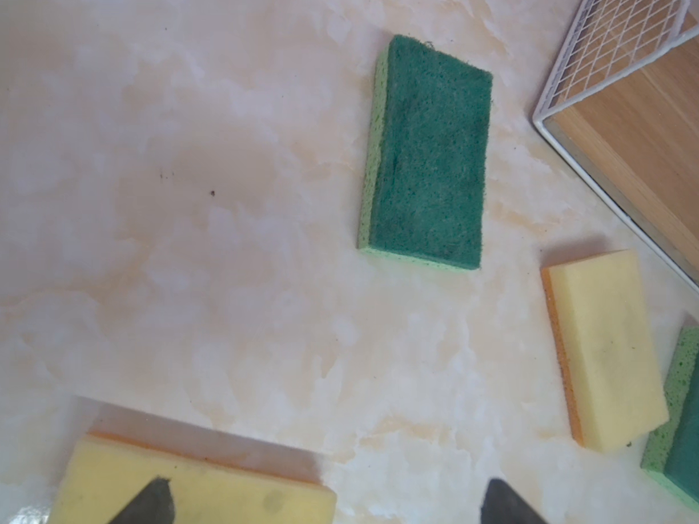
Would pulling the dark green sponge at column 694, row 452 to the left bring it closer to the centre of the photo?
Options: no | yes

yes

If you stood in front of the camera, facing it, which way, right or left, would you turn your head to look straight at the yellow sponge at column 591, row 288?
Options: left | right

left

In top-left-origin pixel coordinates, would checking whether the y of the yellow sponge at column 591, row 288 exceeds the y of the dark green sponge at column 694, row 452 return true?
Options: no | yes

no

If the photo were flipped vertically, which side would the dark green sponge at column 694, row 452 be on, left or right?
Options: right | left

right

